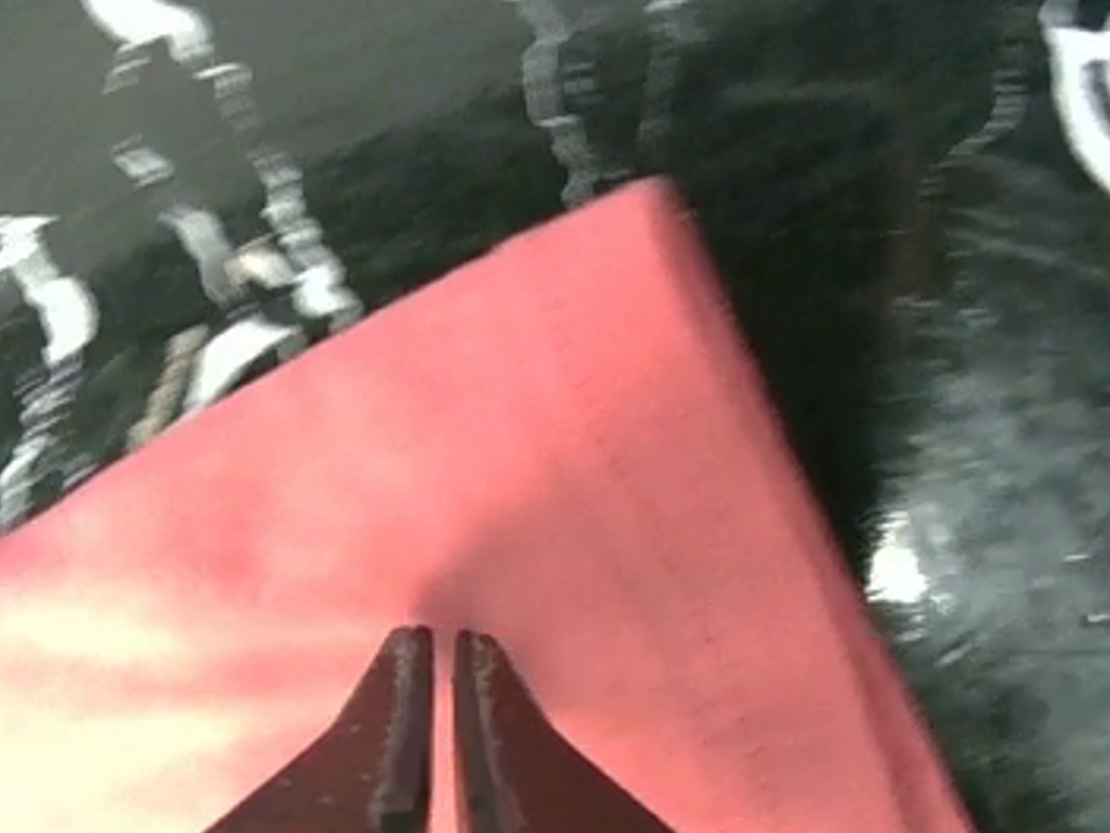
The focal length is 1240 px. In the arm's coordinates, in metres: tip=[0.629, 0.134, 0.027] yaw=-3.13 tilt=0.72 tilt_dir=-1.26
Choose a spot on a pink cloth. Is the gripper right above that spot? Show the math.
Pink cloth: pixel (543, 462)
Going straight down, the gripper lands at: (455, 641)
Offset right in the image ~ 0.011 m
Offset up in the image ~ 0.024 m
Image right, in the arm's axes = (cos(yaw), sin(yaw)) = (cos(-3.13), sin(-3.13)) = (-1.000, -0.012)
Image up, in the arm's axes = (-sin(yaw), cos(yaw)) = (0.012, -1.000)
Move = offset right * image right + offset up * image up = 0.011 * (-1.000, -0.012) + 0.024 * (0.012, -1.000) = (-0.011, -0.024) m
Target = tip + move = (0.629, 0.134) + (-0.011, -0.024) = (0.618, 0.110) m
Length of the move = sqrt((-0.011)**2 + (-0.024)**2) = 0.026 m
Lined up (within 0.02 m)? 0.026 >= 0.02, so no
